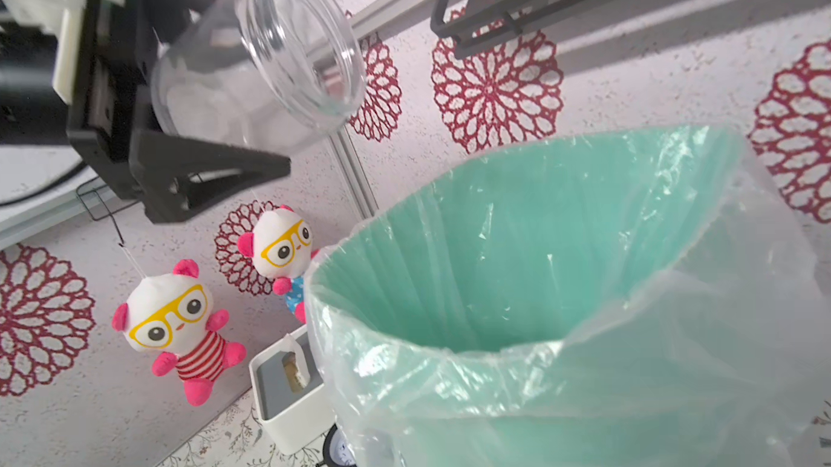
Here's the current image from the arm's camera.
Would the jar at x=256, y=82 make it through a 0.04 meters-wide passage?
no
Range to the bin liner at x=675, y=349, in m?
It's about 0.124 meters away.
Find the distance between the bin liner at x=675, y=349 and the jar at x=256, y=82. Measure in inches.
They're about 8.0 inches apart.
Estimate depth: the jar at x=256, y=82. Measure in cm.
The depth is 19.9 centimeters.
